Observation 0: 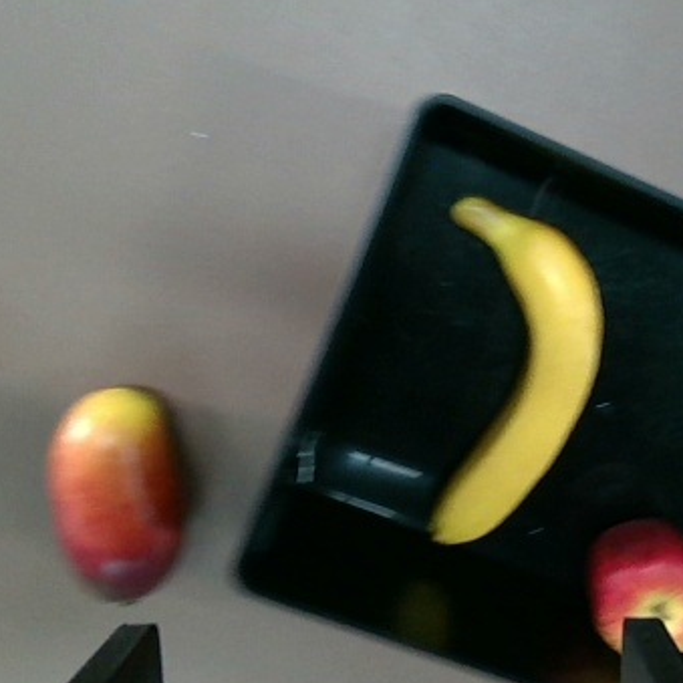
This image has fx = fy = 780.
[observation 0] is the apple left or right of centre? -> right
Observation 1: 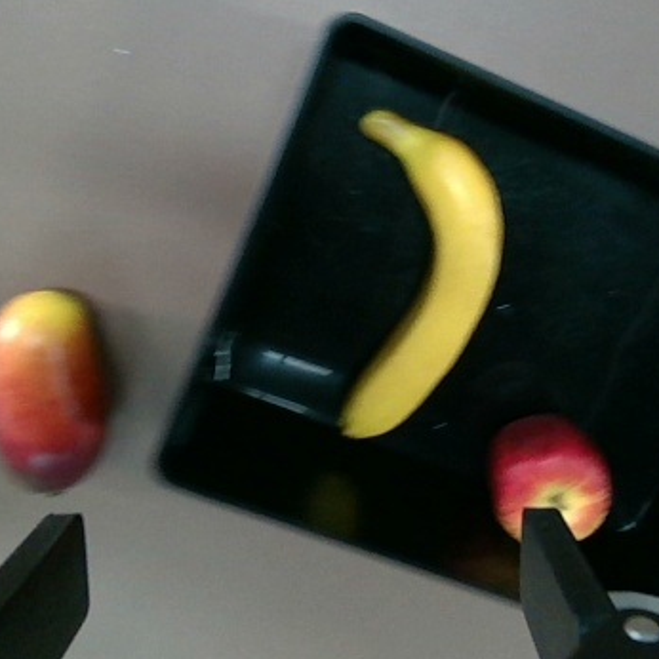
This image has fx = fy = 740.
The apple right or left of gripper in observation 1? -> right
